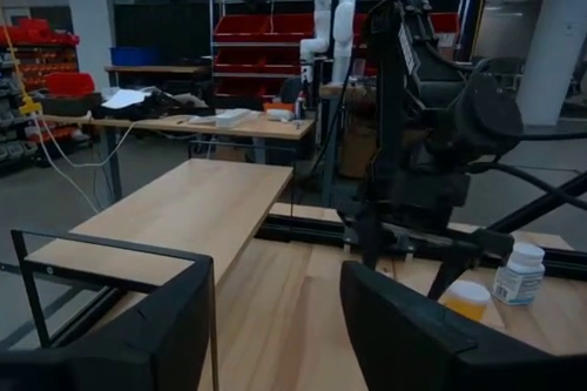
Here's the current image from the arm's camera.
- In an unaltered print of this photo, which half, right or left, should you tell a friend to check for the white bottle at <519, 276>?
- right
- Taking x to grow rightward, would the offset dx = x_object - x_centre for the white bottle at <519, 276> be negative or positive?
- positive
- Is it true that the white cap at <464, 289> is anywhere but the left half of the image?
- yes
